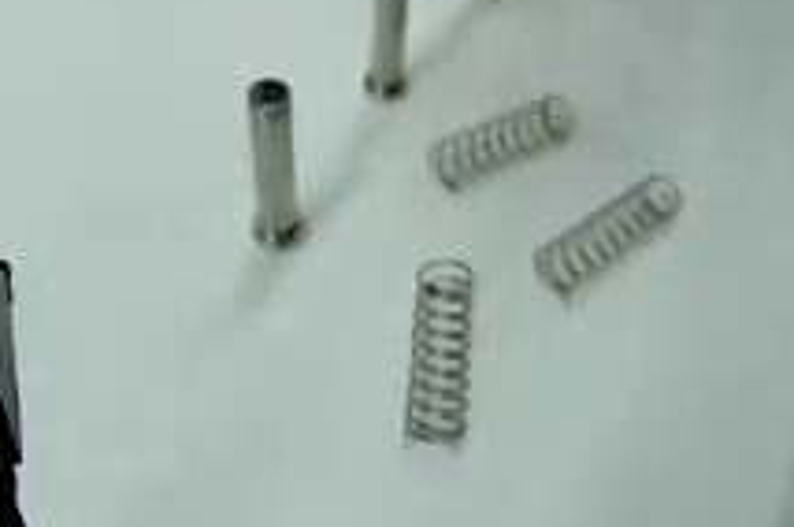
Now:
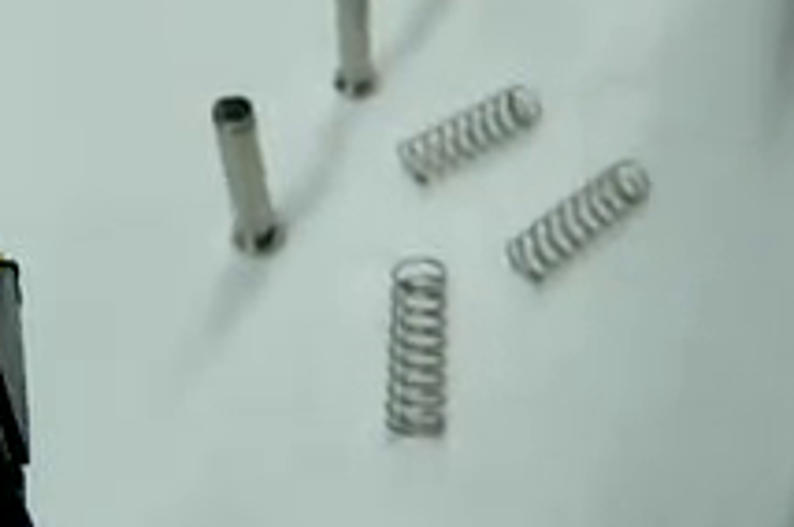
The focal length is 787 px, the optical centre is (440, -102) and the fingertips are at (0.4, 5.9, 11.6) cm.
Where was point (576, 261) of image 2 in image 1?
[604, 274]
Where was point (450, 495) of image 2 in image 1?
[465, 502]
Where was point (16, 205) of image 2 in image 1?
[29, 186]
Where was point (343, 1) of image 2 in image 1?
out of view
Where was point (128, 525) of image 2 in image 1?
[129, 516]
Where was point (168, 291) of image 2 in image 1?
[185, 280]
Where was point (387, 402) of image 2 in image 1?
[407, 406]
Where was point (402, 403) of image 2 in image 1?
[421, 408]
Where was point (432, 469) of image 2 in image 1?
[448, 475]
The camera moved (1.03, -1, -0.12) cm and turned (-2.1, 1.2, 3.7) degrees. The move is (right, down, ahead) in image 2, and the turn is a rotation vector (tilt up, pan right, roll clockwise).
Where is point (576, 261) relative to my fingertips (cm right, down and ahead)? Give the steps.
In image 1: (604, 274)
Lens distortion: large, but it mostly cancels out here
Corrected for the turn = (604, 274) rotated by (2.1, -1.2, -3.7) degrees = (607, 227)
Parallax in y = 227 - 261 = -34 px
Pixels from centre = 227 - (-102) = 329 px
Depth = (focal length · move down - pixels from centre · move ahead) / parallax = (787 · (-1) - 329 · (-0.12)) / (-34) = (-787 - (-39.48)) / (-34) = -747.52 / (-34) = 22.0 cm
Right of the camera ≈ 4.2 cm
Down from the camera ≈ 11.1 cm
From the fingertips = (right, down, depth) - fingertips = (4.2, 11.1, 22.0) - (0.4, 5.9, 11.6) = (3.8, 5.2, 10.4) cm
Would closing now pinch that exact spot? no
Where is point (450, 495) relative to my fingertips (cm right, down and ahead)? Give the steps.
In image 1: (465, 502)
Lens distortion: too large to triangulate
Depth ≈ 16.0 cm
Right of the camera ≈ 0.3 cm
Down from the camera ≈ 15.4 cm
From the fingertips = (right, down, depth) - fingertips = (0.3, 15.4, 16.0) - (0.4, 5.9, 11.6) = (-0.1, 9.5, 4.4) cm
Would closing now pinch that exact spot? no
